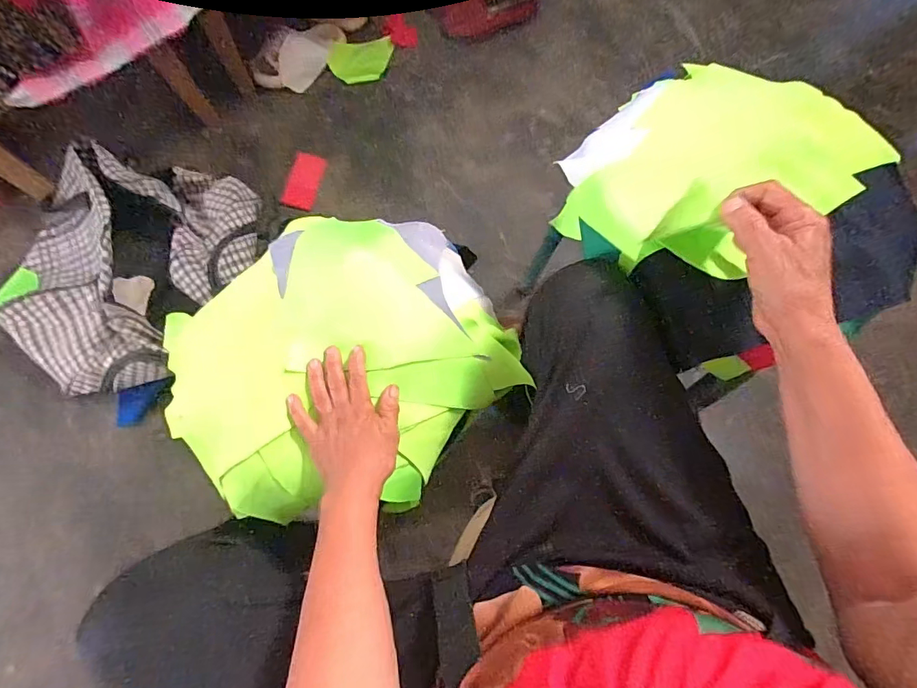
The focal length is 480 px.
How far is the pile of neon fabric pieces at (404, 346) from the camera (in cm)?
57.0
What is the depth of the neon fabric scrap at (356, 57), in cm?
110.2
